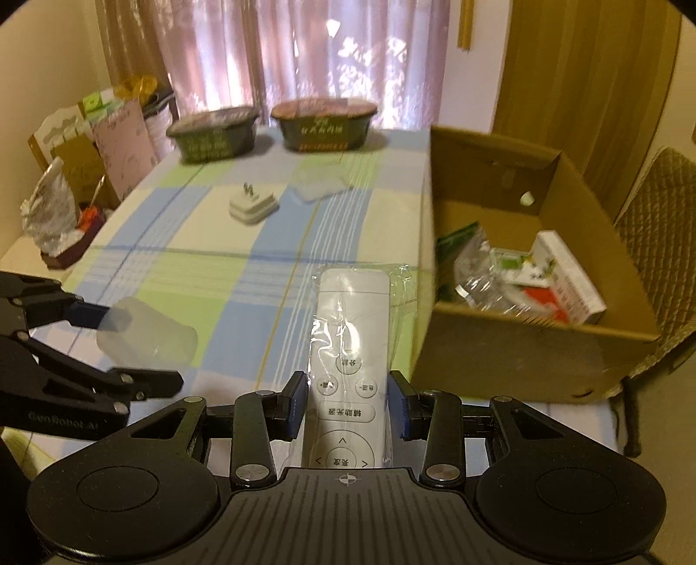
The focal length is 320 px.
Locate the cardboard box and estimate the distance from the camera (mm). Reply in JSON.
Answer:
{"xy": [522, 348], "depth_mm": 212}

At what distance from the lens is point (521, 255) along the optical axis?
1.201 ft

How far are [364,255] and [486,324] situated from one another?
0.238m

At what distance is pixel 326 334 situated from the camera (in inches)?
5.77

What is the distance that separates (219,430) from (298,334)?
0.262m

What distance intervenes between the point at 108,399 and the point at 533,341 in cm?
25.8

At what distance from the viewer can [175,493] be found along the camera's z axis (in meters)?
0.047

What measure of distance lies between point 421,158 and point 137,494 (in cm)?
65.2

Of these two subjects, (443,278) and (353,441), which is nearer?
(353,441)

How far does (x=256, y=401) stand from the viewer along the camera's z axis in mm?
92

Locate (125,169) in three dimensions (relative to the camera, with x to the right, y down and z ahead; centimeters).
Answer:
(-91.5, -54.6, 103.5)

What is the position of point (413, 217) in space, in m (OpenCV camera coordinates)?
(0.099, -0.125, 0.466)

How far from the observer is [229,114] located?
56.0 cm

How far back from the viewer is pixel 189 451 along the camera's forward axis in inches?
2.48

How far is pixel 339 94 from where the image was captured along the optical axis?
1360 mm

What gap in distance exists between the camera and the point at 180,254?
1.402 feet

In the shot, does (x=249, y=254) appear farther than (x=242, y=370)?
Yes

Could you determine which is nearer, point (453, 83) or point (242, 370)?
point (242, 370)
